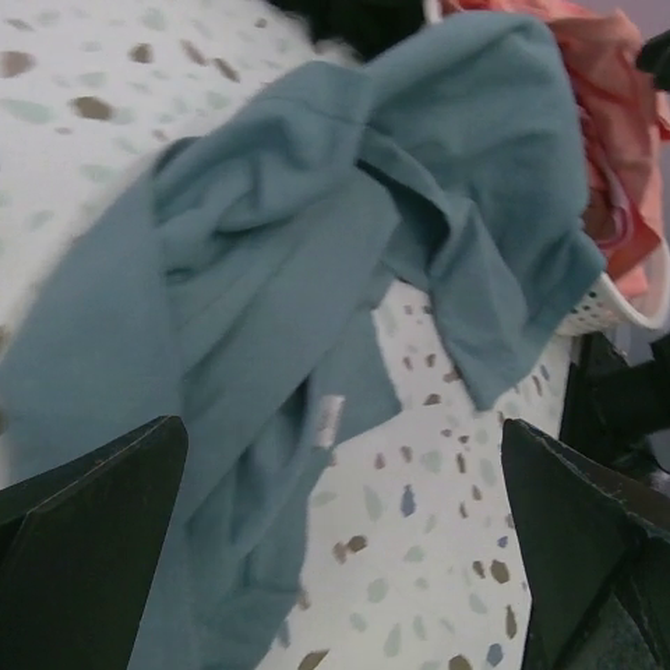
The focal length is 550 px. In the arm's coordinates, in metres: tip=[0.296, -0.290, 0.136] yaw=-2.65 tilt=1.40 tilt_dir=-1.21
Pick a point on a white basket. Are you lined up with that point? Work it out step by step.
White basket: at (603, 307)
Where the gripper would land if it went straight down: (190, 500)
Gap right in the picture ≈ 0.319 m
Gap up in the picture ≈ 0.199 m
Picture right, in the arm's axes = (cos(yaw), sin(yaw)) = (cos(-2.65), sin(-2.65)) = (-0.882, -0.472)
Picture up, in the arm's axes = (-sin(yaw), cos(yaw)) = (0.472, -0.882)
Move = gap right × picture right + gap up × picture up = 0.319 × (-0.882, -0.472) + 0.199 × (0.472, -0.882) = (-0.187, -0.326) m
New position = tip + move = (0.296, -0.290) + (-0.187, -0.326) = (0.109, -0.616) m
Distance to move = √((-0.187)² + (-0.326)²) = 0.376 m
Lined up (within 0.02 m)? 0.376 ≥ 0.02, so no
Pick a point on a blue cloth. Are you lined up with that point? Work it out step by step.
Blue cloth: at (212, 303)
Where the gripper would land if it went straight down: (190, 500)
Gap right in the picture ≈ -0.008 m (as if seen from straight overhead; perspective puts the point's pixel right of the landing spot)
Gap up in the picture ≈ 0.087 m
Picture right, in the arm's axes = (cos(yaw), sin(yaw)) = (cos(-2.65), sin(-2.65)) = (-0.882, -0.472)
Picture up, in the arm's axes = (-sin(yaw), cos(yaw)) = (0.472, -0.882)
Move = gap right × picture right + gap up × picture up = -0.008 × (-0.882, -0.472) + 0.087 × (0.472, -0.882) = (0.048, -0.073) m
New position = tip + move = (0.296, -0.290) + (0.048, -0.073) = (0.344, -0.363) m
Distance to move = √(0.048² + (-0.073)²) = 0.087 m
Lined up (within 0.02 m)? 0.087 ≥ 0.02, so no
